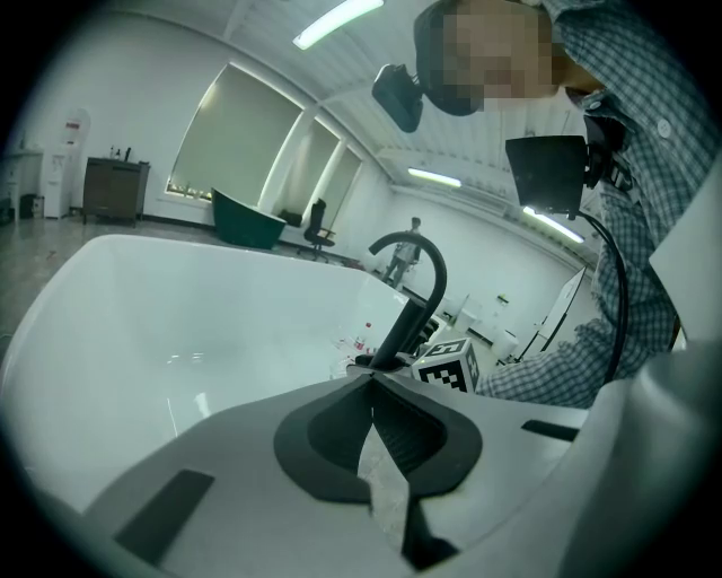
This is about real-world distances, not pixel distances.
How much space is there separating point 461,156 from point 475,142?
54.9cm

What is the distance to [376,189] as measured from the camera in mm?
4594

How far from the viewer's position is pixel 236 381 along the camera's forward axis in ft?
1.927

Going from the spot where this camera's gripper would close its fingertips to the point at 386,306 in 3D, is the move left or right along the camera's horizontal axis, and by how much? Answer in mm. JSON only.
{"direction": "right", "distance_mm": 148}

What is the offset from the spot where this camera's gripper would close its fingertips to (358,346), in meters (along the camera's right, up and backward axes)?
(-0.064, -0.375, -1.099)

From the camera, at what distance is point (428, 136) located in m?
2.431

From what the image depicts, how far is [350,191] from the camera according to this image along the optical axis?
13.430ft

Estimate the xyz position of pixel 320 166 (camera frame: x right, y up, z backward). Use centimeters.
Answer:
(-101.6, 274.1, -332.0)

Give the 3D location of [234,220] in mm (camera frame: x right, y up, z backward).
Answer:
(-1940, 987, -2053)

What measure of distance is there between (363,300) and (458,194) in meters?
3.978

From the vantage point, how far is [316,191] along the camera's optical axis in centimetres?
356.8

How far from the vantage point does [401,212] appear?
196.71 inches

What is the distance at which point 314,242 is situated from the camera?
3.468 meters

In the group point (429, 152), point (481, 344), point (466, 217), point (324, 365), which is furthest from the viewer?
point (466, 217)

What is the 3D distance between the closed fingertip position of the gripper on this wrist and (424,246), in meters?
0.317

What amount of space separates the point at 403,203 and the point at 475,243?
245.5 centimetres

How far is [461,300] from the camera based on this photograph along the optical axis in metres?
4.143

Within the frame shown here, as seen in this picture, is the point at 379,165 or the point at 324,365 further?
the point at 379,165

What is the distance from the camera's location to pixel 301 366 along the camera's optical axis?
0.860 m

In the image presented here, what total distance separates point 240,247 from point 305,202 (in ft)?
6.244

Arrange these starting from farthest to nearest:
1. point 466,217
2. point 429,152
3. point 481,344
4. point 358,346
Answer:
point 466,217, point 481,344, point 429,152, point 358,346

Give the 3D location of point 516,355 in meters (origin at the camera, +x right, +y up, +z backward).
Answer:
(3.795, -1.709, -3.322)

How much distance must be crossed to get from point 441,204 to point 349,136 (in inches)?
118.93

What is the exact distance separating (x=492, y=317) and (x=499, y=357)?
3.444 ft

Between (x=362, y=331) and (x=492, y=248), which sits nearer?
(x=362, y=331)

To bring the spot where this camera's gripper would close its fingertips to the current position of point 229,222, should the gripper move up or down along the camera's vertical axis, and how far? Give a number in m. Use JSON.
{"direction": "up", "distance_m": 1.011}
